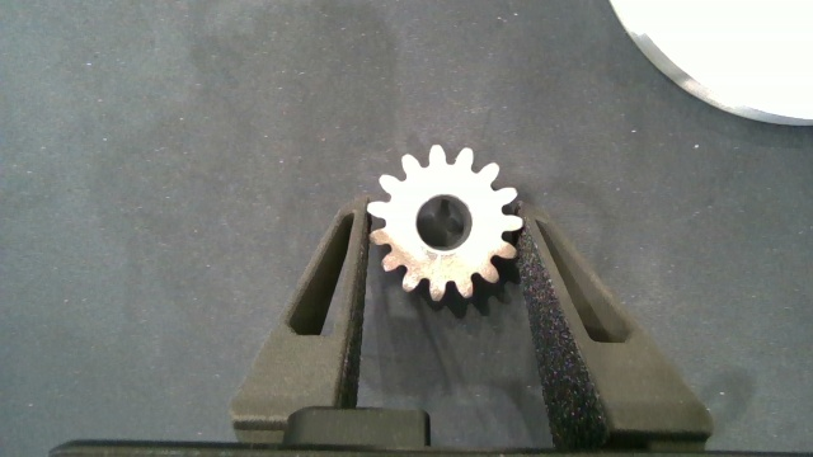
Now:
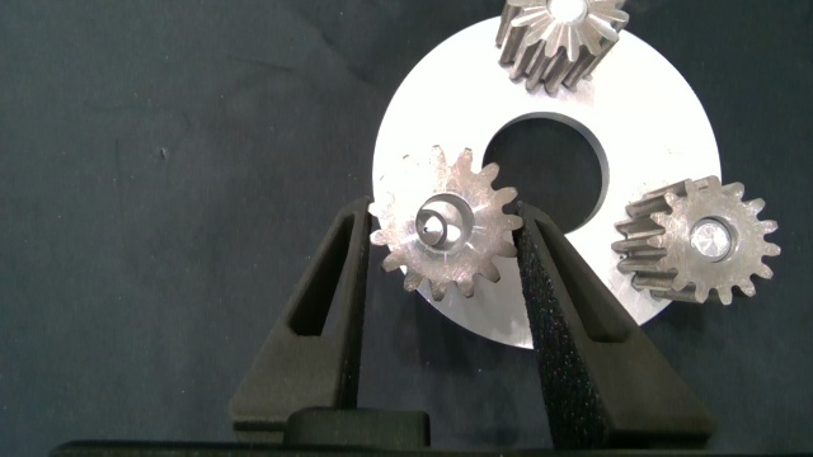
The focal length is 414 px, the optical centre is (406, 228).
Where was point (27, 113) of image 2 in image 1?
out of view
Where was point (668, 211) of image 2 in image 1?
out of view
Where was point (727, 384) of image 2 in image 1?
out of view
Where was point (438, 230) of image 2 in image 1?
moved
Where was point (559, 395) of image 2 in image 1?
on the gripper
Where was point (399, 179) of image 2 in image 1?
moved
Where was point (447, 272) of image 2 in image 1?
moved
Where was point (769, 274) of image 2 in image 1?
out of view
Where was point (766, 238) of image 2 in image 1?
out of view
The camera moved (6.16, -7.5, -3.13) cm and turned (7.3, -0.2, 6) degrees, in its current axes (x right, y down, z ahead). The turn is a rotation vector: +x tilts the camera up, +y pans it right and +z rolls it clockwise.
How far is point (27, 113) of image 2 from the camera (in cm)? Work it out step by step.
Match in image 1: out of view, so can't triangulate
Depth by eye ≈ 18.1 cm
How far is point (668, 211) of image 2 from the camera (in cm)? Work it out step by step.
Match in image 1: out of view, so can't triangulate
Depth by eye ≈ 13.7 cm
